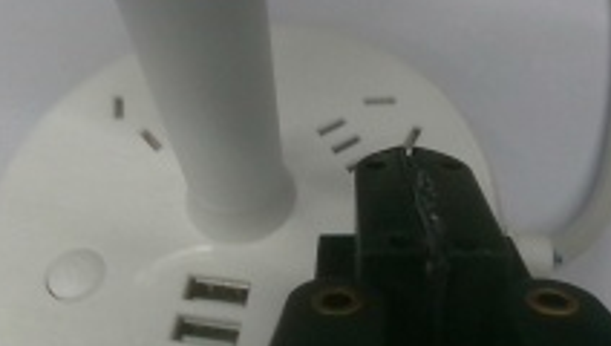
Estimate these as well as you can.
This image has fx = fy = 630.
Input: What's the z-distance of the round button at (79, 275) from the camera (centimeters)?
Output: 13.5
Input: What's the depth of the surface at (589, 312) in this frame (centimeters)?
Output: 6.9
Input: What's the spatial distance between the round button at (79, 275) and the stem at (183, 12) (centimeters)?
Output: 7.1
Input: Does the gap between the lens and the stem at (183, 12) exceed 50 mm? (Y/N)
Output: Y
